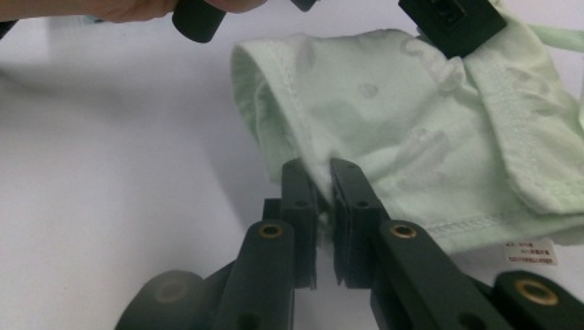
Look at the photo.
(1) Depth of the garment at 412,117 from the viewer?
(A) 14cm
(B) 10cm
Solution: (B)
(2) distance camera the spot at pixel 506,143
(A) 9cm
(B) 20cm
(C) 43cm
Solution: (A)
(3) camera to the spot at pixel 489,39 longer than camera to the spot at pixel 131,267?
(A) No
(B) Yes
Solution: (A)
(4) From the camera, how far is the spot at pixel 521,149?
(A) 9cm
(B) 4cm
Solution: (A)
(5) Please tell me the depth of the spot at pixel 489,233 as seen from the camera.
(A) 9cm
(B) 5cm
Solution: (A)
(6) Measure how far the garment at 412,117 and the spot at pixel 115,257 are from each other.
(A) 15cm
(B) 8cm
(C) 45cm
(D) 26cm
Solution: (A)
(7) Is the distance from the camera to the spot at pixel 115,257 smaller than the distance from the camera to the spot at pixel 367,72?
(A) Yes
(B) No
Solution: (B)
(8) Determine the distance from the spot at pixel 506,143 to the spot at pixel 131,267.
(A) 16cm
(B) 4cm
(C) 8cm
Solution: (A)
